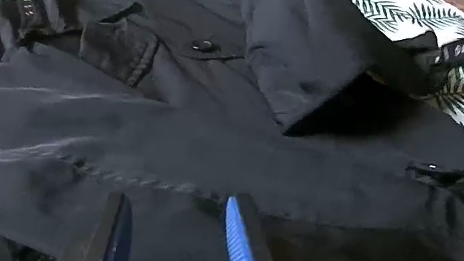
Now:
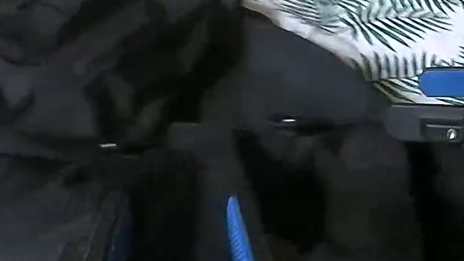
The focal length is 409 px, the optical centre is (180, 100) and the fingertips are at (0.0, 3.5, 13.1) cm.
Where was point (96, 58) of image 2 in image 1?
[194, 84]
